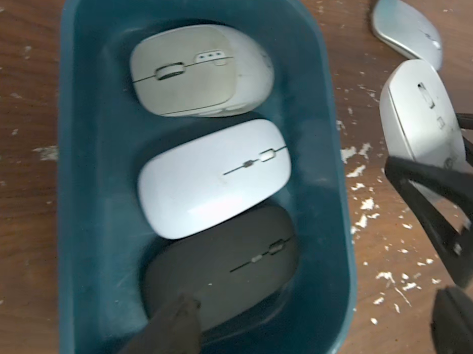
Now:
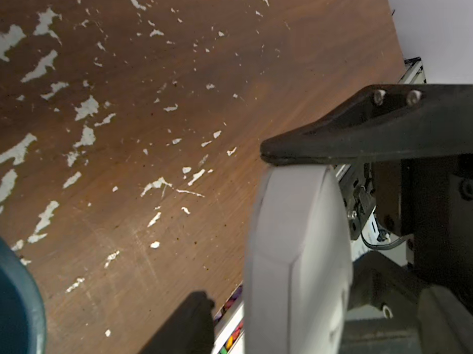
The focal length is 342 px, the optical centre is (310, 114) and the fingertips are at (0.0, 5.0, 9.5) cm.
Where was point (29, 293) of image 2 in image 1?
[354, 284]
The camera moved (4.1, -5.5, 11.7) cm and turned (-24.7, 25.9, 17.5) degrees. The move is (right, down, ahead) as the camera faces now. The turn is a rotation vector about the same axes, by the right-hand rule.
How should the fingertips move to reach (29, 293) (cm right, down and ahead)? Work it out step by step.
Match in image 1: (354, 284)
Lens distortion: small
With the camera's turn undone = (354, 284) rotated by (24.7, -25.9, -17.5) degrees = (223, 130)
Shift in x = 223 - 29 = 194 px
Pixels from centre = 223 - 310 = -87 px
Depth = (focal length * move right - pixels from centre * move ahead) / shift = (342 * 4.1 - (-87) * 11.7) / 194 = (1402.2 - (-1017.9)) / 194 = 2420.1 / 194 = 12.5 cm
Right of the camera ≈ -10.3 cm
Down from the camera ≈ 6.2 cm
From the fingertips = (right, down, depth) - fingertips = (-10.3, 6.2, 12.5) - (0.0, 5.0, 9.5) = (-10.3, 1.2, 3.0) cm
Is that point where the fingertips would close? no
